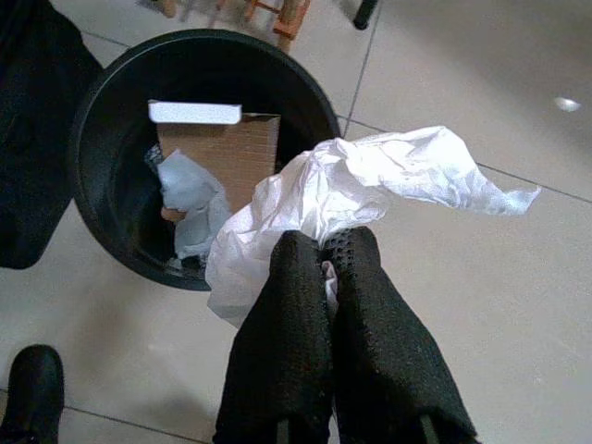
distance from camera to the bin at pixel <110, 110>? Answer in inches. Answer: I'd say 14.7 inches.
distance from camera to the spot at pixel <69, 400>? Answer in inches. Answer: I'd say 20.8 inches.
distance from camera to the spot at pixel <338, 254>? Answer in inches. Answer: I'd say 3.3 inches.
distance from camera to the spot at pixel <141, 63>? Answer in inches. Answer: I'd say 14.4 inches.
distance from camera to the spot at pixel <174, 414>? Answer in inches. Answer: I'd say 21.0 inches.
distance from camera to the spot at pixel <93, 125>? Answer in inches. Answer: I'd say 14.0 inches.
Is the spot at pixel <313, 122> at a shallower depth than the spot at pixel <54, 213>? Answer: yes
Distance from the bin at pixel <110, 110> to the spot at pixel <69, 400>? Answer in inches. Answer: Estimated: 16.5 inches.
